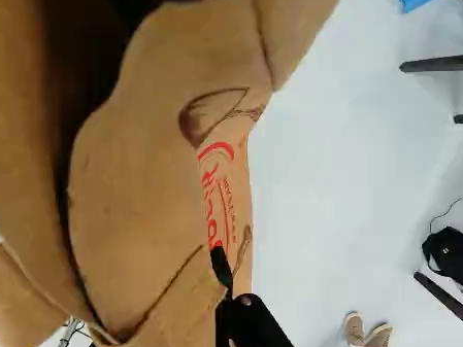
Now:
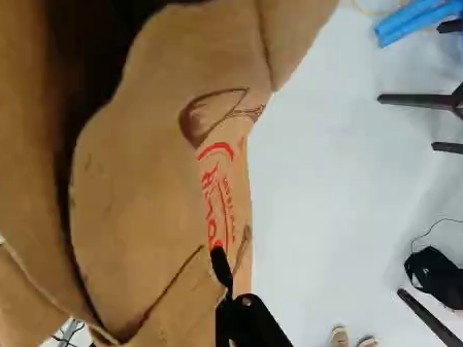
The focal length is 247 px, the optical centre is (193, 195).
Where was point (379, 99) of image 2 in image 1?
[403, 67]
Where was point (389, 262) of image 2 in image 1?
[405, 246]
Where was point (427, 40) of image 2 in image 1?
[451, 6]
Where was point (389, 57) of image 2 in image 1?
[412, 23]
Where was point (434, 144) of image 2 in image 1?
[457, 117]
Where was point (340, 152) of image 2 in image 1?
[360, 125]
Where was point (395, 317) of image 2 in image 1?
[410, 302]
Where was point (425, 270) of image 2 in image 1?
[445, 250]
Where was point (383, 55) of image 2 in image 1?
[406, 20]
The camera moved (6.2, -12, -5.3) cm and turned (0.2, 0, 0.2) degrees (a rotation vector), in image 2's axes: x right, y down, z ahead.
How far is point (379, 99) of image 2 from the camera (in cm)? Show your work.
Same point in image 1: (403, 67)
Lens distortion: too large to triangulate
Depth by eye ~ 111.9 cm
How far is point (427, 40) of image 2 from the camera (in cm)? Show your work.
Same point in image 1: (451, 6)
Lens distortion: too large to triangulate
Depth by eye ~ 103.3 cm
